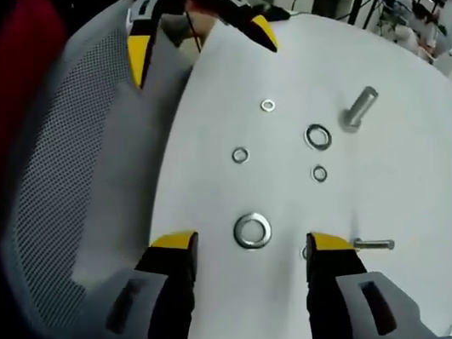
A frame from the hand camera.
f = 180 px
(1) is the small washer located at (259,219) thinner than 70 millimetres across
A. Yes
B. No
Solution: A
